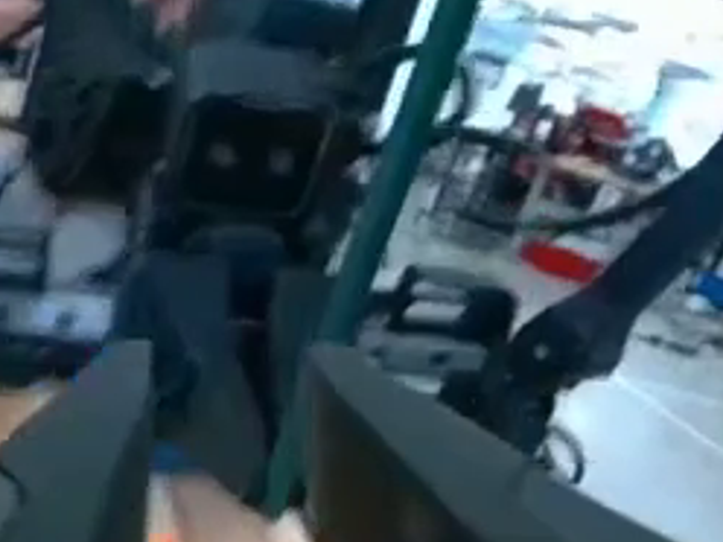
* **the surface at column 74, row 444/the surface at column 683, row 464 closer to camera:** The surface at column 74, row 444.
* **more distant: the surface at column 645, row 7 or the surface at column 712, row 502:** The surface at column 645, row 7.
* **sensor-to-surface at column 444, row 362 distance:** 13 inches.
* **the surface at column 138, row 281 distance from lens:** 11 inches.
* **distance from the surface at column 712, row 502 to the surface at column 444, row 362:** 146 inches.
